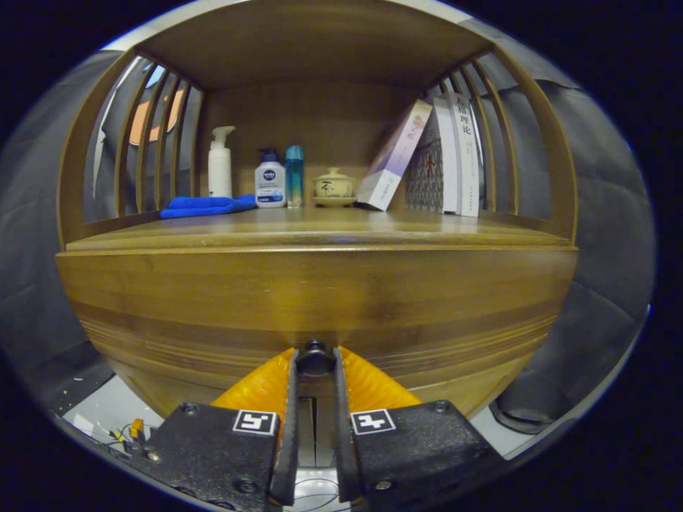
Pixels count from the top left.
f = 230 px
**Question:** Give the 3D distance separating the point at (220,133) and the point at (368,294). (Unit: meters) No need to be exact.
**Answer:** About 0.39 meters.

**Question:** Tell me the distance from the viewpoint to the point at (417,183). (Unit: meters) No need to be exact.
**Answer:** About 0.38 meters.

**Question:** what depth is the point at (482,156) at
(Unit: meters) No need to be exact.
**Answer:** About 0.26 meters.

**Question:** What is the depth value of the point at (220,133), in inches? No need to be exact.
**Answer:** About 12 inches.

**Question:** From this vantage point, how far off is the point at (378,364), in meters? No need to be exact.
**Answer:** About 0.14 meters.

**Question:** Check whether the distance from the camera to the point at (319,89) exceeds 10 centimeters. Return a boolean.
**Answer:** True

